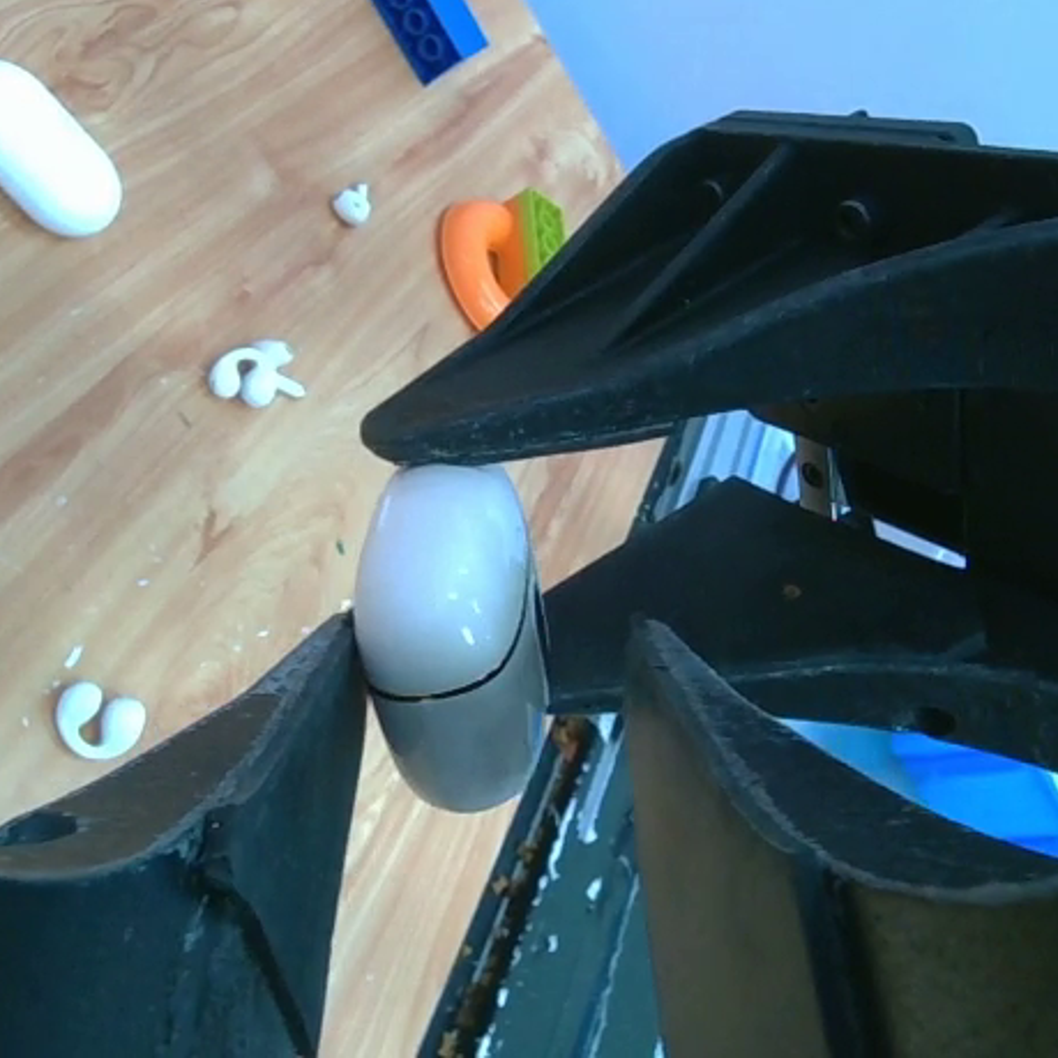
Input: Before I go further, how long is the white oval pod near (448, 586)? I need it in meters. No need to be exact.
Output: My estimate is 0.05 meters.
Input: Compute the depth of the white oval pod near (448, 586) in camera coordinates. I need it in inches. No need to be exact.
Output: Somewhere near 5 inches.
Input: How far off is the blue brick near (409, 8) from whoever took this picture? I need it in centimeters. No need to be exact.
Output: Depth: 56 centimeters.
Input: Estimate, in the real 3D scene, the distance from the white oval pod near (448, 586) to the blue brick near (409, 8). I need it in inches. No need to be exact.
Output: Around 21 inches.
